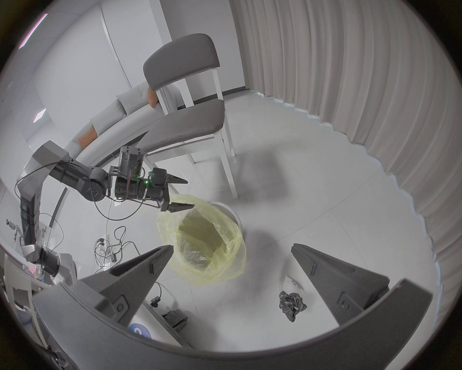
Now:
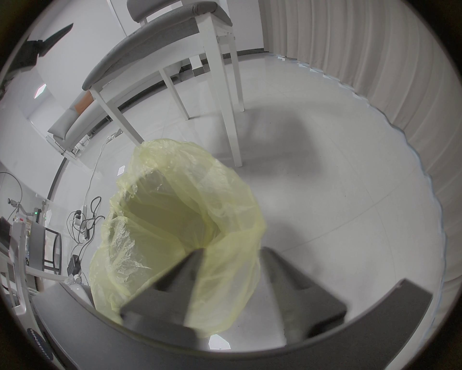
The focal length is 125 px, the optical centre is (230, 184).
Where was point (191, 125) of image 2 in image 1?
[197, 168]
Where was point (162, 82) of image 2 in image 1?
hidden
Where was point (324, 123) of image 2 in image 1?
[291, 158]
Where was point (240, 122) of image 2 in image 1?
[233, 165]
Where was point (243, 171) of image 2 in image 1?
[238, 201]
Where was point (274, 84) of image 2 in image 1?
[255, 128]
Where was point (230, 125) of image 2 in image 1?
[229, 177]
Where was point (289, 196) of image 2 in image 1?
[268, 213]
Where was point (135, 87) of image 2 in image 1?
[139, 128]
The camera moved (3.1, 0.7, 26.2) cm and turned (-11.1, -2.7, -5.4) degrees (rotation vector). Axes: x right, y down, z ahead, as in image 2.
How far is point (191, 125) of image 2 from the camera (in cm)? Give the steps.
Same point in image 1: (197, 168)
Lens distortion: too large to triangulate
Depth by eye ≈ 63.7 cm
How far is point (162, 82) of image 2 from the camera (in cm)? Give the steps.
Same point in image 1: hidden, so can't triangulate
Depth by eye ≈ 122.2 cm
